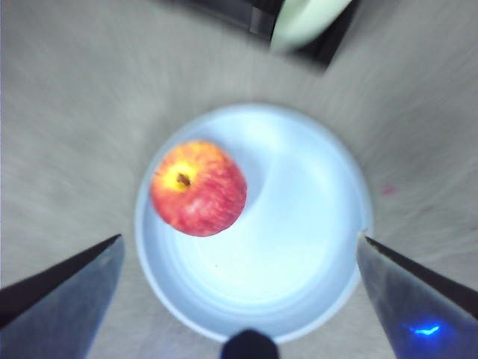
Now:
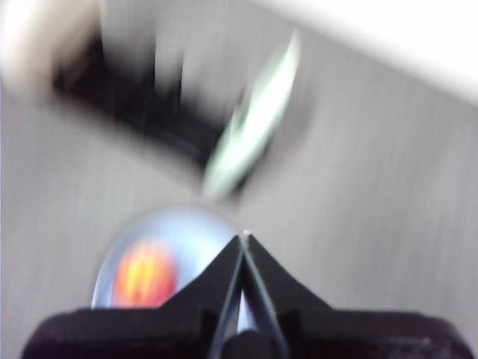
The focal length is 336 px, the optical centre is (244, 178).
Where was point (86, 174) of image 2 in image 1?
[94, 47]
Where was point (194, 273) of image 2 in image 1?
[270, 180]
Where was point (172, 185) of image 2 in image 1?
[222, 52]
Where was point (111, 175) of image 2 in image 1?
[130, 45]
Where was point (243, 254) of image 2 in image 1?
on the gripper
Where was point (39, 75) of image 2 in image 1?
out of view
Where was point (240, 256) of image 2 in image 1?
on the gripper
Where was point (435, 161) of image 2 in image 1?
out of view
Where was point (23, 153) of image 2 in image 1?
[3, 26]
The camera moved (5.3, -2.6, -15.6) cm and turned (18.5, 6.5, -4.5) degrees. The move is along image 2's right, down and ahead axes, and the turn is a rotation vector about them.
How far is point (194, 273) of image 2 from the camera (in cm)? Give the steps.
Same point in image 1: (270, 180)
Lens distortion: small
Corrected for the turn = (270, 180) rotated by (-18.5, -6.5, 4.5) degrees = (227, 293)
Parallax in x = 227 - 194 = 33 px
Pixels from centre = 227 - 244 = -17 px
Depth = (focal length × move right - pixels from centre × move ahead) / parallax = (336 × 5.3 - (-17) × (-15.6)) / 33 = (1780.8 - 265.2) / 33 = 1515.6 / 33 = 45.9 cm
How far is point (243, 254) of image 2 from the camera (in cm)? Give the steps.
Same point in image 1: it moves with the camera, so can't triangulate
Depth by eye ≈ 11.1 cm
